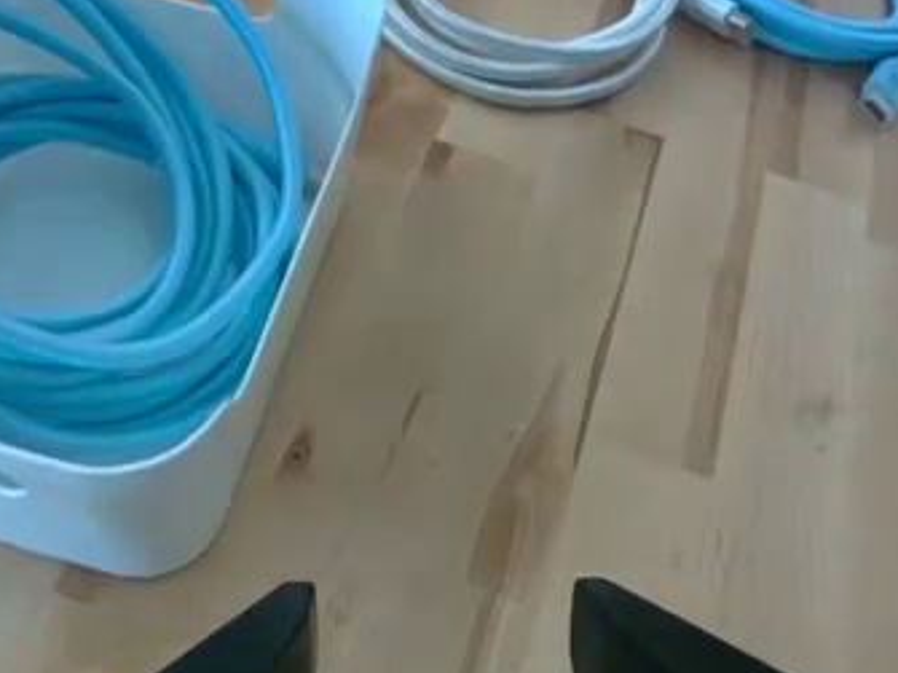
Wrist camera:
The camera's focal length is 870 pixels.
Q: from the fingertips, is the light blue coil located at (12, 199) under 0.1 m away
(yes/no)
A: No
